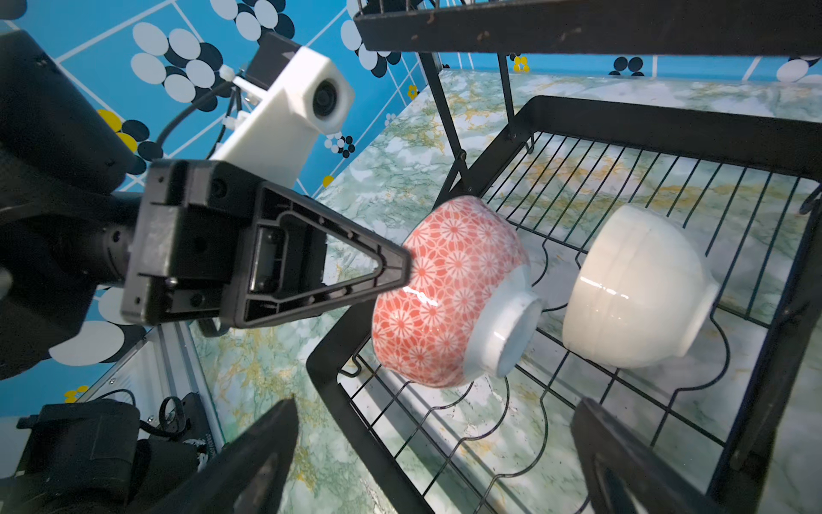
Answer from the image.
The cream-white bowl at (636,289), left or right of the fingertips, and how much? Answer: Right: 12.4 cm
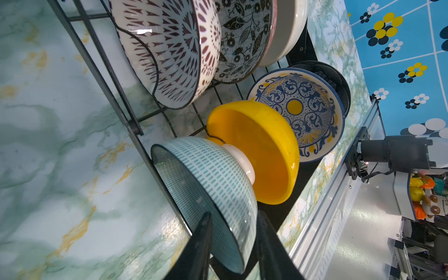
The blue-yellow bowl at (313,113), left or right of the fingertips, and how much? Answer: Right: 11.6 cm
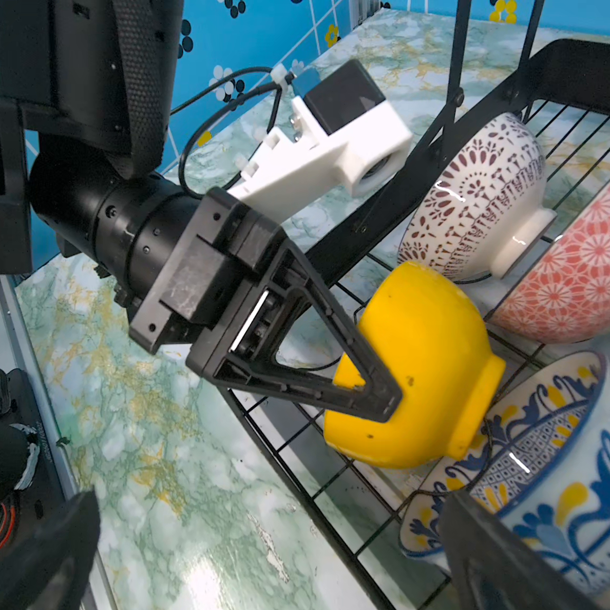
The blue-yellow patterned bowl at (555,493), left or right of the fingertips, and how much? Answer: Right: 9.4 cm
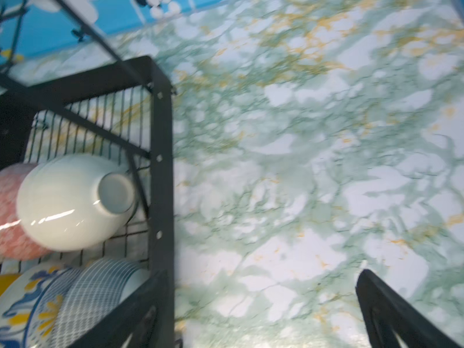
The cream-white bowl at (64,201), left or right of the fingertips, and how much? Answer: Left: 20.7 cm
